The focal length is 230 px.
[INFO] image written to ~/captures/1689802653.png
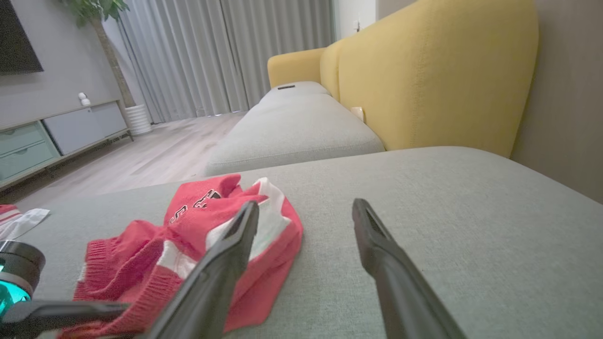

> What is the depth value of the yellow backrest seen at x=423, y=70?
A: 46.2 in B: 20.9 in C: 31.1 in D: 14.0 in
B
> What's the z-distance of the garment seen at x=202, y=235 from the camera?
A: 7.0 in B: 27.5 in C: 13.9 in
A
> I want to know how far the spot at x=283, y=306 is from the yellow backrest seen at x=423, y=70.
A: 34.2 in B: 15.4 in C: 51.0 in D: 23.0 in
D
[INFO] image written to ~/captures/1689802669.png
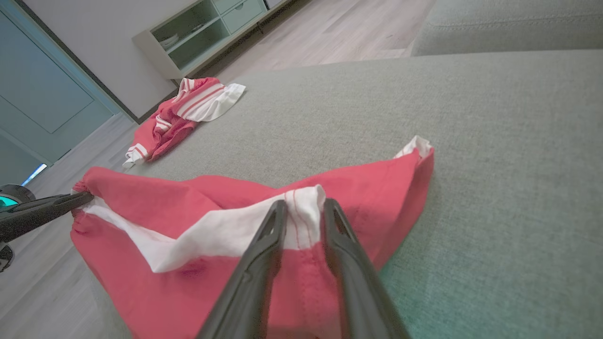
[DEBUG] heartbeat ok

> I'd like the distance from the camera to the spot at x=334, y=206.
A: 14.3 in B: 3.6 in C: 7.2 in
B
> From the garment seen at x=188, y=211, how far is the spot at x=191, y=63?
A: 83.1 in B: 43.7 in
A
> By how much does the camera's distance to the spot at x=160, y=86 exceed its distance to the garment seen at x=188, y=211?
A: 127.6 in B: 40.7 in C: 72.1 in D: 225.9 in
C
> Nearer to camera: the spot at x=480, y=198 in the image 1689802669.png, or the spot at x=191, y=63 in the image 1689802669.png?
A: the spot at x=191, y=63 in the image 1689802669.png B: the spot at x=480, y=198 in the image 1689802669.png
B
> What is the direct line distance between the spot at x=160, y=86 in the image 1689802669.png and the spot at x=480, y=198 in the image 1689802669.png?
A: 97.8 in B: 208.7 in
A
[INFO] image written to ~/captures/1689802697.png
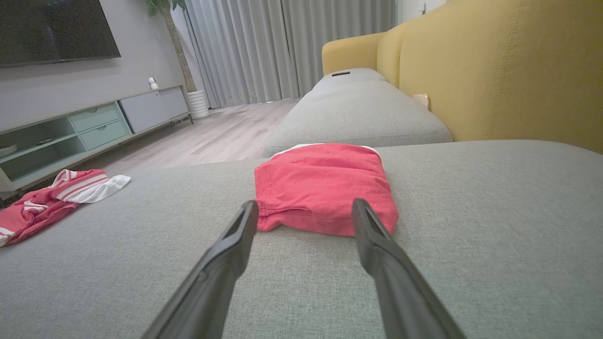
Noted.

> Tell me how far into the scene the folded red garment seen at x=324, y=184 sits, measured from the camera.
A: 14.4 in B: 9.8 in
B
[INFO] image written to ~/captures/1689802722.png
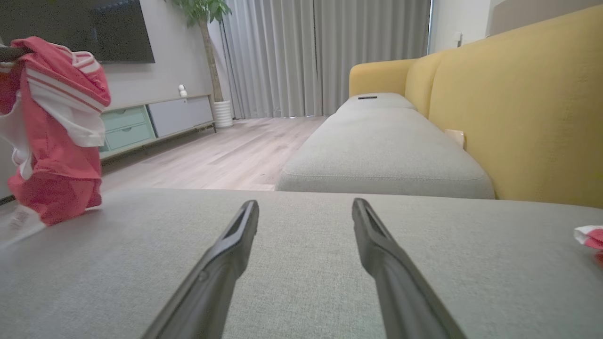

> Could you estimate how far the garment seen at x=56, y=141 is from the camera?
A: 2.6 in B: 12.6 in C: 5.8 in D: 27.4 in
B
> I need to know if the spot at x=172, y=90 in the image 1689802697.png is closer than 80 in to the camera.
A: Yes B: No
B
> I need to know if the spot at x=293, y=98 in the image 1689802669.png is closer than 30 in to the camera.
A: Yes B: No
A
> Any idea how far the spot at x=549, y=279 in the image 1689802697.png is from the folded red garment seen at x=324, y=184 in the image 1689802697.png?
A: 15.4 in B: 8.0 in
B
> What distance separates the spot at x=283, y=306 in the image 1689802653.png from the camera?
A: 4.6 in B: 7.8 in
B
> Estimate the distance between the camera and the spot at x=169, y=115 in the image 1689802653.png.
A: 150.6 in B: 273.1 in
A
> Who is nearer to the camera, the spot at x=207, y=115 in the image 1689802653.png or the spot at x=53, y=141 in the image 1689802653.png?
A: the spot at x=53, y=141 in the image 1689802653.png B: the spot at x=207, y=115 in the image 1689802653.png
A
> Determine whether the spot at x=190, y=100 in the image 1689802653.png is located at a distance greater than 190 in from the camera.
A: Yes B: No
B
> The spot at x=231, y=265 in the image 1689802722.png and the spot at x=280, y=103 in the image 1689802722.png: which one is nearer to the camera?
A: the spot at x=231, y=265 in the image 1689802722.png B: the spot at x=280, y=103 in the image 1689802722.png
A
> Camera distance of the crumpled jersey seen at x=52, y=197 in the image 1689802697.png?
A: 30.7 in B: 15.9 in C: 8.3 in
B
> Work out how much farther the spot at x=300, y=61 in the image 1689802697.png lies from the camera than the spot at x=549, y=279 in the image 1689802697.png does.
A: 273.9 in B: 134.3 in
B
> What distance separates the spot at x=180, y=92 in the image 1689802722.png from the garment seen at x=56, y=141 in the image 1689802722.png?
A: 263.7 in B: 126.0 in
B
